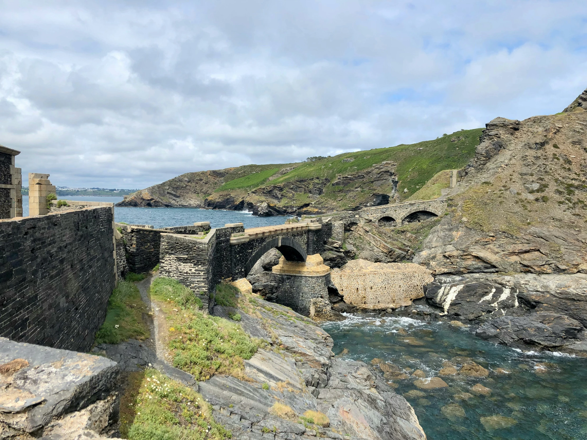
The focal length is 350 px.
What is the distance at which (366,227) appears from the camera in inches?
1901

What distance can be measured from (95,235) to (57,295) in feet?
15.3

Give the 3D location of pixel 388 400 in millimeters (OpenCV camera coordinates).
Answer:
(5240, 9976, 19562)

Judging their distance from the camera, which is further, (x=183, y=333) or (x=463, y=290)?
(x=463, y=290)

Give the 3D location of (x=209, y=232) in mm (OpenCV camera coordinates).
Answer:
(-5573, 839, 23641)

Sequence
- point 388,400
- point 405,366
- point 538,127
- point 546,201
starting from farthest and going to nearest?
point 538,127 > point 546,201 > point 405,366 > point 388,400

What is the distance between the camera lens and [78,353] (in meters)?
6.25

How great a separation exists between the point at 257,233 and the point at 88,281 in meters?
18.6

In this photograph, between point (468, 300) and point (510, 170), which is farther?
point (510, 170)

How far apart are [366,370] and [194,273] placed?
483 inches

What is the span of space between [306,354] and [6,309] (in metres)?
16.4

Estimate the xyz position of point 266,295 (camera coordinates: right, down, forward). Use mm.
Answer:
(-2795, 7912, 37219)

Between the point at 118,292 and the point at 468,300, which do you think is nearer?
the point at 118,292

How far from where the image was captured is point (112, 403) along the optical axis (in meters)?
6.25

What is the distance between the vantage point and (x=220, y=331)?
55.4ft

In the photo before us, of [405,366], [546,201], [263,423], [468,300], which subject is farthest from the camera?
[546,201]

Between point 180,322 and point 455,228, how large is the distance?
128 ft

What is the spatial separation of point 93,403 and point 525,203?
166ft

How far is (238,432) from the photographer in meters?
11.3

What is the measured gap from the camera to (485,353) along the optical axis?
92.5 feet

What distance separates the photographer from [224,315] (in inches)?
835

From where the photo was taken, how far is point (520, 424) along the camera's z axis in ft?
64.2

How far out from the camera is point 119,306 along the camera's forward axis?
1568cm
